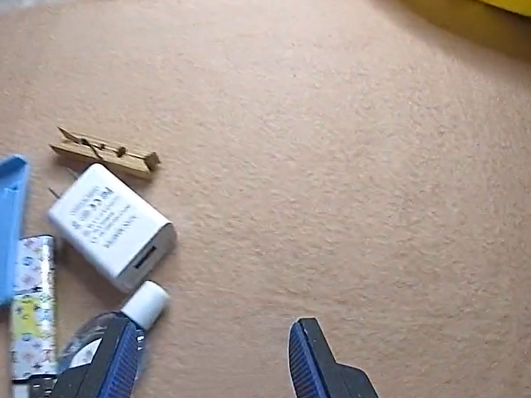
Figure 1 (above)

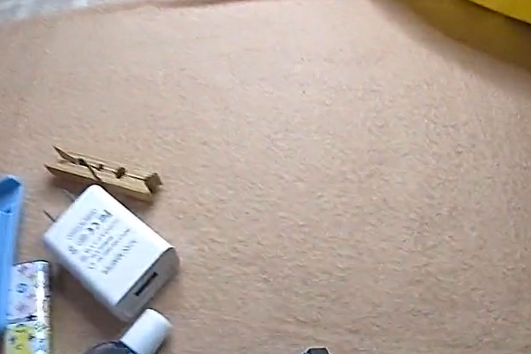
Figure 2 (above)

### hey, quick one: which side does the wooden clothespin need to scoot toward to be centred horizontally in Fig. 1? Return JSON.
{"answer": "right"}

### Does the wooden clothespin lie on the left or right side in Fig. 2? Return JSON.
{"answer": "left"}

